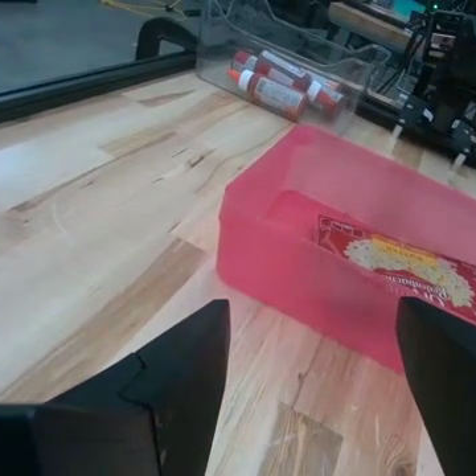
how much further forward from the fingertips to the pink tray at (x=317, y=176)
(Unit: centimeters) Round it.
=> 32
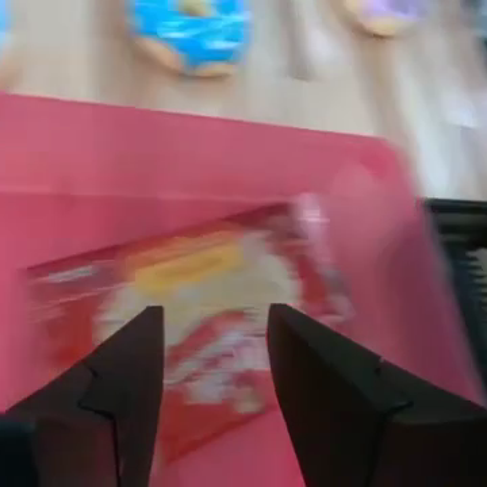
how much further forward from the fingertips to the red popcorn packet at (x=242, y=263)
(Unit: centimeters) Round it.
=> 13
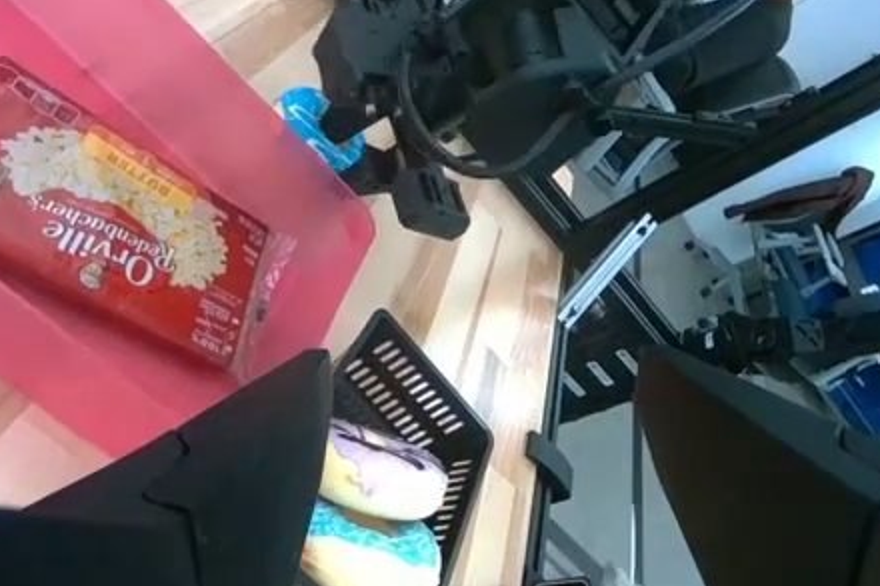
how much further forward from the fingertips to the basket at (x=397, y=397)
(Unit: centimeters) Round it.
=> 24
